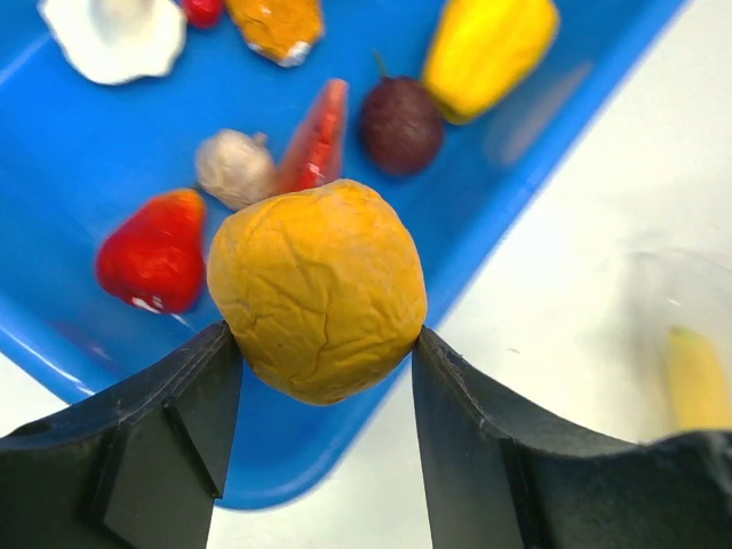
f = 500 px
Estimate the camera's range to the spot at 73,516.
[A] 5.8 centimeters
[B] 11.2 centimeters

A

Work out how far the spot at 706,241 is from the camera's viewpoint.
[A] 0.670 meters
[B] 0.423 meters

B

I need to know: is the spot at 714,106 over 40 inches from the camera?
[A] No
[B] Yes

A

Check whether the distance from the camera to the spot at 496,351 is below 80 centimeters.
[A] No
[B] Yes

B

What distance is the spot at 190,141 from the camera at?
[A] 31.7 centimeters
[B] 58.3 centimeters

A

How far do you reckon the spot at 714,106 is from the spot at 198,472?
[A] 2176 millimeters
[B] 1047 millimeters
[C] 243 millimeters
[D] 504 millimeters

D

